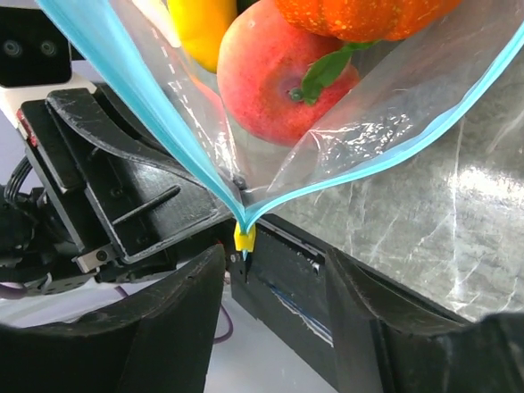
gripper advance to level with the yellow banana (cm): 10.1
the yellow banana offset from gripper (L/R) (cm; positive means left): 3.7
